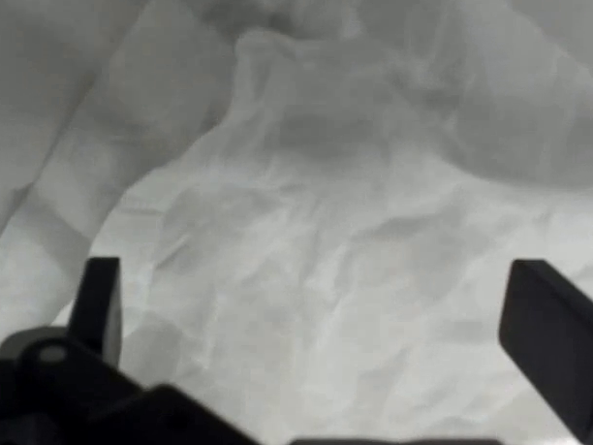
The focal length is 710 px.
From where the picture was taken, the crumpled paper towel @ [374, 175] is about 7.8 inches away.
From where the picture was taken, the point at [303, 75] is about 7.6 inches away.
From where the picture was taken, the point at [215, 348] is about 7.9 inches away.
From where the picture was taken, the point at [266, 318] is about 7.9 inches away.
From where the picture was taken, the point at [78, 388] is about 4.0 inches away.
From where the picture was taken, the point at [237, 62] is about 7.5 inches away.
